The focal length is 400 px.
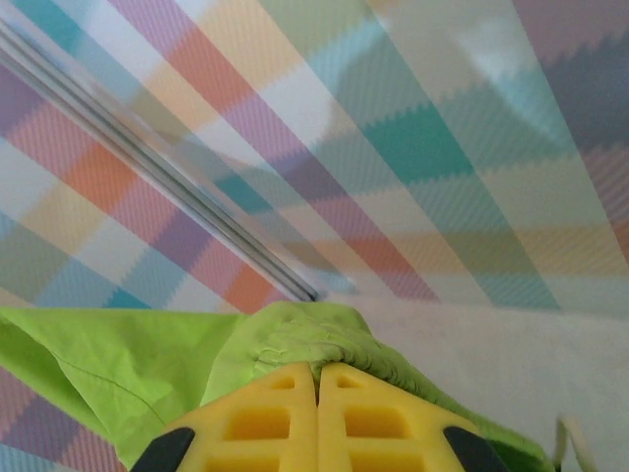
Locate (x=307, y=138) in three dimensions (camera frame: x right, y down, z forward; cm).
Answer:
(-0.8, -11.4, 46.3)

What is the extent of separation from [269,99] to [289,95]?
0.105 ft

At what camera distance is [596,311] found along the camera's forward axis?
18.34 inches

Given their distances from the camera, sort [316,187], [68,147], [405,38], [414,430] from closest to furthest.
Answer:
[414,430]
[405,38]
[316,187]
[68,147]

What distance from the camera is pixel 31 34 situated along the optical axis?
22.13 inches

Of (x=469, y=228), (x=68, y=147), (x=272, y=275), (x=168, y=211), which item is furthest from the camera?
(x=272, y=275)

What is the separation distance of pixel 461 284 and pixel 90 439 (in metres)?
0.62

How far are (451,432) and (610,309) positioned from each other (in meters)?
0.51

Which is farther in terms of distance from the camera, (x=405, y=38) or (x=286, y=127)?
(x=286, y=127)

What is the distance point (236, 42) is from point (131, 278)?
0.46 meters

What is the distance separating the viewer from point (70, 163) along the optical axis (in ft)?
2.04

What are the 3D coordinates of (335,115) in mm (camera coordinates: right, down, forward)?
(22, -124, 409)

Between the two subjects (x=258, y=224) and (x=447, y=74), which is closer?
(x=447, y=74)

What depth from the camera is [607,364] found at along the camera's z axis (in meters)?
0.43

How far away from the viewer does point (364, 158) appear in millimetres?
444

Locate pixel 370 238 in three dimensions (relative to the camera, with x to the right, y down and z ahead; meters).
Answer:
(0.081, 0.004, 0.584)

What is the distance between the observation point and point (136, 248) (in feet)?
2.24

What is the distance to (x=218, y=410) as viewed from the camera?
6.9 cm

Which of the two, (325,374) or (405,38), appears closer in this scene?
(325,374)

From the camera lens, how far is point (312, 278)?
0.83 meters

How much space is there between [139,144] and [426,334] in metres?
0.57

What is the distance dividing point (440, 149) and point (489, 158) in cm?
4.5

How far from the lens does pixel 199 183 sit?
0.70 m
